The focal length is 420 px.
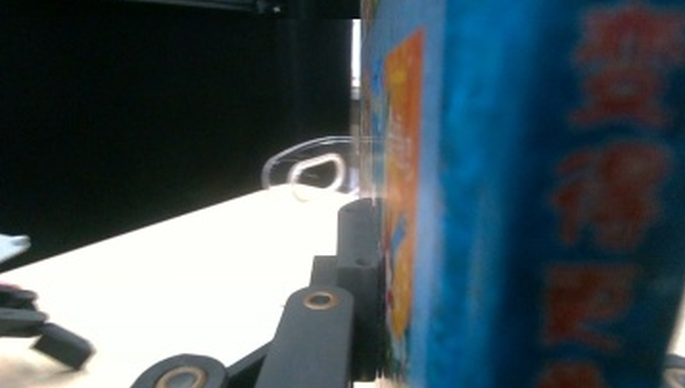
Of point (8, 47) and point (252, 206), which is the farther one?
point (8, 47)

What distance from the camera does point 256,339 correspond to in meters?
0.372

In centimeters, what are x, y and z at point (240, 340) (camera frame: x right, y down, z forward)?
(-9.1, 13.1, 36.9)

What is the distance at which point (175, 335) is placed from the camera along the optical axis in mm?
380

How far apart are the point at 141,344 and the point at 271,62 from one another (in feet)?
4.303

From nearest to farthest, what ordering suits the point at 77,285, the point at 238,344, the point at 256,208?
the point at 238,344 → the point at 77,285 → the point at 256,208

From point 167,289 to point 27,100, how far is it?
78.7cm

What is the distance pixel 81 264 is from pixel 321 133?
1.243 meters

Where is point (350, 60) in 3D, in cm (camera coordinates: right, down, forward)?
(3.1, -52.1, 164.1)

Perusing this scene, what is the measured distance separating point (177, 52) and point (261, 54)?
0.338 meters

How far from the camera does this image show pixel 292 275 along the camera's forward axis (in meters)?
0.472

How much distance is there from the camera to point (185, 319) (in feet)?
1.320

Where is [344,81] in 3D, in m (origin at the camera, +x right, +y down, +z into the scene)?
(0.008, -0.443, 1.659)

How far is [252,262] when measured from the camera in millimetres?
506

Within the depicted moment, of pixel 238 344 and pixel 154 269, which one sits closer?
pixel 238 344

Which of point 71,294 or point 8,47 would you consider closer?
point 71,294

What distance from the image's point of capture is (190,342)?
0.370 metres

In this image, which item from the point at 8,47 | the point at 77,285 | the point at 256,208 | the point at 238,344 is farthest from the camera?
the point at 8,47

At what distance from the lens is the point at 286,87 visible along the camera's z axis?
1.584 meters

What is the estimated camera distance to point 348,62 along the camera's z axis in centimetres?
164.1

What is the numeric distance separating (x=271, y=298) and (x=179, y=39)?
105.0 cm

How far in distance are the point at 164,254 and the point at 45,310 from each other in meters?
0.141

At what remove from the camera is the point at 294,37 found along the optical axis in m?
1.547
